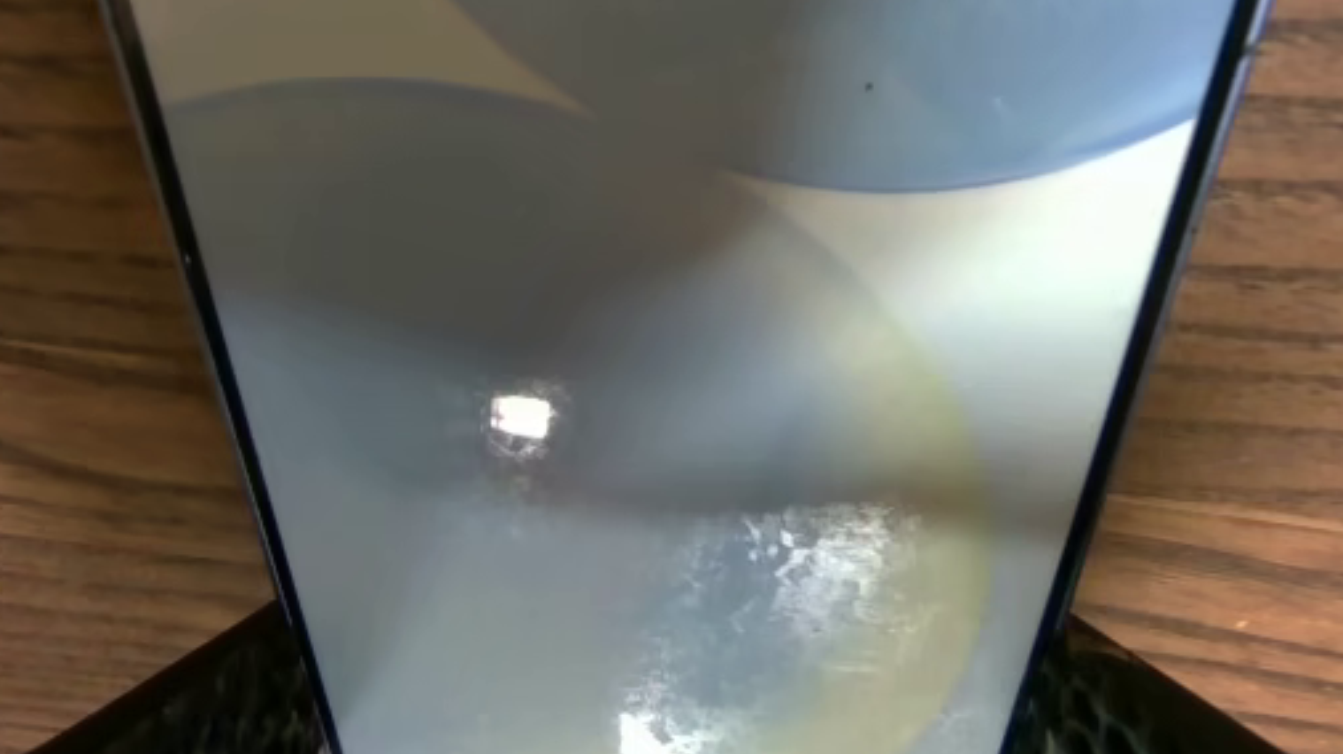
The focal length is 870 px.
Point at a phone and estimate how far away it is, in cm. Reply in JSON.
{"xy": [686, 160], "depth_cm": 6.3}
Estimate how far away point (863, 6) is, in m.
0.058
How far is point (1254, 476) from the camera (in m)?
0.085
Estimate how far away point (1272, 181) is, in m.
0.070
